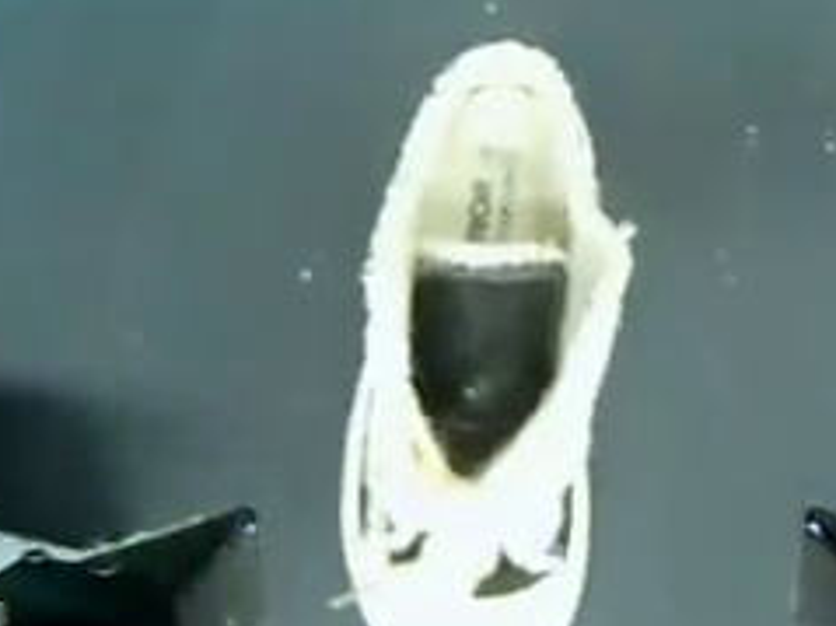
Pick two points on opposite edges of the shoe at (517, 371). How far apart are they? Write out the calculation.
Physical span ≈ 7.8 cm
Endpoints: (364, 349), (600, 384)
Span in pixels = √((600 - 364)² + (384 - 349)²) = 239 px
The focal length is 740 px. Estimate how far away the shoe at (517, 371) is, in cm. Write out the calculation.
Depth = focal length · physical span / span in pixels = 740 · 7.8 / 239 = 24.2 cm
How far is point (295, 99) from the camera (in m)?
0.35
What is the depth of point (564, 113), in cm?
30.0
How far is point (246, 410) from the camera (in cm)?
31.5
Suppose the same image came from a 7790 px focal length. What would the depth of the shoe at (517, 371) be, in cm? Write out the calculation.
Depth = focal length · physical span / span in pixels = 7790 · 7.8 / 239 = 254.2 cm
